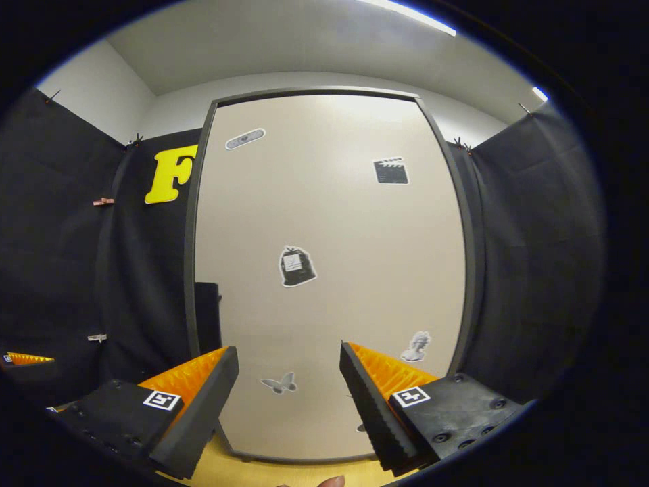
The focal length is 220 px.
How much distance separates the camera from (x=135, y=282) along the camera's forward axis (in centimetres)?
51.7

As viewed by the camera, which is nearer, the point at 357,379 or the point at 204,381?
the point at 204,381

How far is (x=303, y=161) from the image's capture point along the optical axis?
23.7 centimetres

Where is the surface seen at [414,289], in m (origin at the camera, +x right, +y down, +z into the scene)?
(0.101, 0.055, 0.220)

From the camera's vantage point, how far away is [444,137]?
911 millimetres

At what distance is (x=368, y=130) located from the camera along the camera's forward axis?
9.73 inches

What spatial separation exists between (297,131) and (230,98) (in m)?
0.153

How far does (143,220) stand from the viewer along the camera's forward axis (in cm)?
57.0

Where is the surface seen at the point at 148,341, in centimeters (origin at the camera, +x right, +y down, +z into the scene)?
(-59.9, 39.7, 50.2)

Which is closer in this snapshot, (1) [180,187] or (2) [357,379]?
(2) [357,379]

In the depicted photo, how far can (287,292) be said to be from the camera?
0.704 ft

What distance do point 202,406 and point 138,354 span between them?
856 millimetres

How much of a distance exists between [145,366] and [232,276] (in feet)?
2.649

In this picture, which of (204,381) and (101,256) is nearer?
(204,381)

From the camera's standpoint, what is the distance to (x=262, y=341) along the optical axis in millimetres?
205

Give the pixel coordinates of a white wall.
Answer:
(283, 80)

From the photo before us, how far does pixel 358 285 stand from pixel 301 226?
0.295 feet

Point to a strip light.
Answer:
[416,17]

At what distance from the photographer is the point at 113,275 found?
50.6 cm
